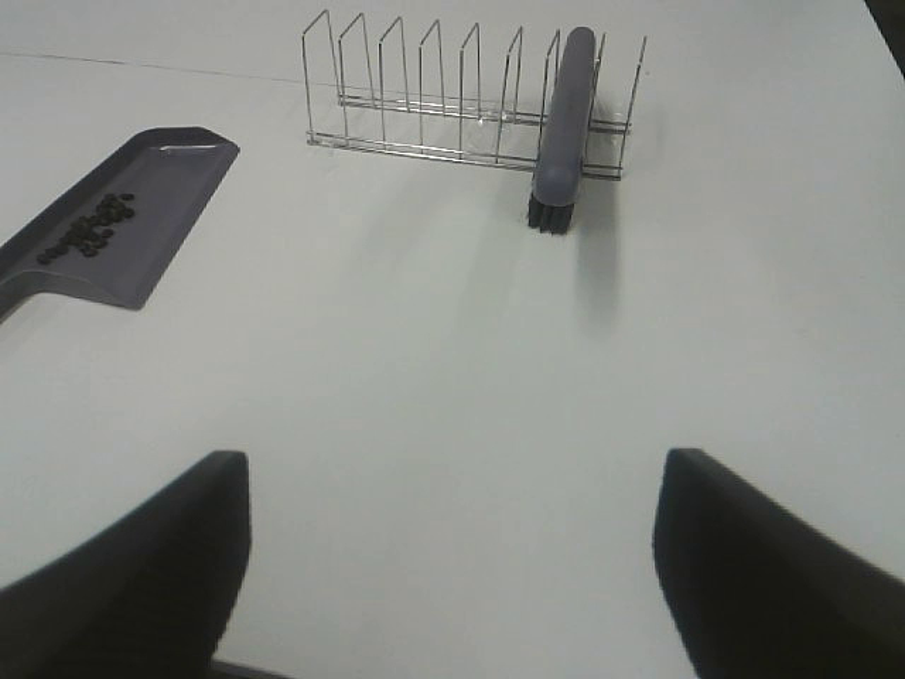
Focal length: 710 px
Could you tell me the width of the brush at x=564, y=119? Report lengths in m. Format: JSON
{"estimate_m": 0.030}
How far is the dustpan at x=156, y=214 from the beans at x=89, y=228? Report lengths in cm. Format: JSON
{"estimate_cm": 5.0}
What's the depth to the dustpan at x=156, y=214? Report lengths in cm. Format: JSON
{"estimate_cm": 58.9}
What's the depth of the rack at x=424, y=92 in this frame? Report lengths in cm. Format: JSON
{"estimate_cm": 74.3}
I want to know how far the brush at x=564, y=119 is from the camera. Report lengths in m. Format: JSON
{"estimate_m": 0.501}
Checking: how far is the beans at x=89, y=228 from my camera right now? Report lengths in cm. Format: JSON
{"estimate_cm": 57.0}
